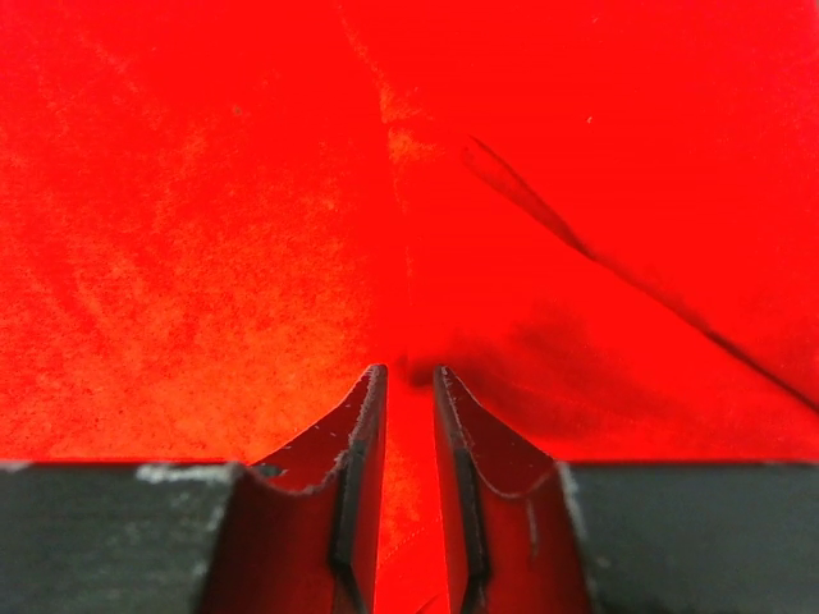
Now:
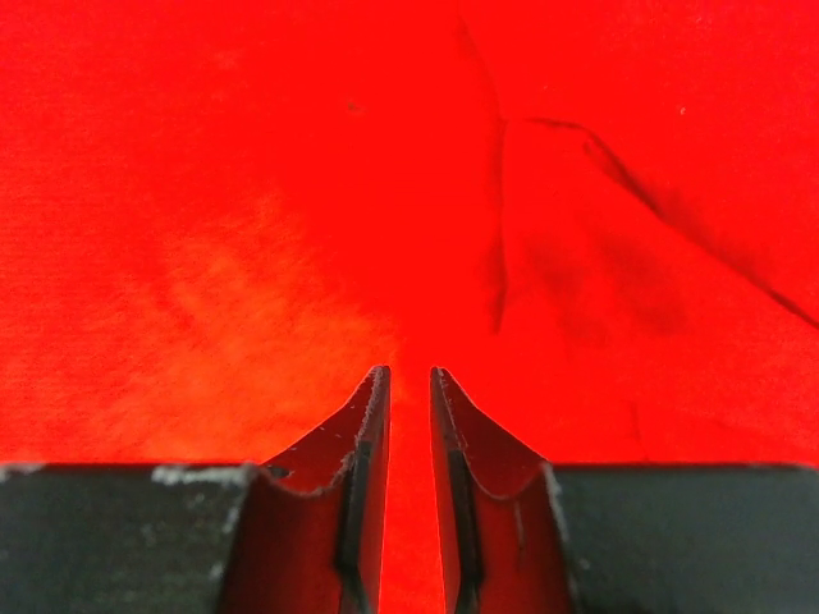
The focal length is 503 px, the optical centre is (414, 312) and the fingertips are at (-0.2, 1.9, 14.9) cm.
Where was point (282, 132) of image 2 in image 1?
[175, 135]
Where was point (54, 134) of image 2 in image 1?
out of view
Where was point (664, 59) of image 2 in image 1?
[561, 61]
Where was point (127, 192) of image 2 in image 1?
[31, 190]
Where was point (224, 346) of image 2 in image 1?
[126, 352]
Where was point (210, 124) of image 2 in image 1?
[108, 125]
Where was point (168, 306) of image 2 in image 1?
[72, 307]
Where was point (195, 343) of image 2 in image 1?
[98, 346]
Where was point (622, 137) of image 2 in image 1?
[521, 147]
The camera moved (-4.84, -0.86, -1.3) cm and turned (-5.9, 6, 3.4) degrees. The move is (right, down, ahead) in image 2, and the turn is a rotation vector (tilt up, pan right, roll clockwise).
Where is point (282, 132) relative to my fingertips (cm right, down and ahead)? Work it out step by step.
In image 1: (175, 135)
Lens distortion: small
With the camera's turn undone = (175, 135) rotated by (5.9, -6, -3.4) degrees = (81, 79)
Shift in x = 81 - 282 = -201 px
Pixels from centre = 81 - 414 = -333 px
Depth = (focal length * move right - pixels from centre * move ahead) / shift = (503 * (-4.84) - (-333) * (-1.3)) / (-201) = (-2434.52 - 432.9) / (-201) = -2867.42 / (-201) = 14.3 cm
Right of the camera = (x - centre x) * depth / focal length = (282 - 414) * 14.3 / 503 = -3.8 cm
Down from the camera = (y - centre y) * depth / focal length = (132 - 312) * 14.3 / 503 = -5.1 cm
From the fingertips = (right, down, depth) - fingertips = (-3.8, -5.1, 14.3) - (-0.2, 1.9, 14.9) = (-3.6, -7.0, -0.6) cm
Between the fingers? no
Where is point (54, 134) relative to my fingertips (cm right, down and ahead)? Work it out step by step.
In image 1: out of view, so can't triangulate
Depth ≈ 13.6 cm
Right of the camera ≈ -9.9 cm
Down from the camera ≈ -4.9 cm
From the fingertips = (right, down, depth) - fingertips = (-9.9, -4.9, 13.6) - (-0.2, 1.9, 14.9) = (-9.7, -6.8, -1.3) cm
Between the fingers? no
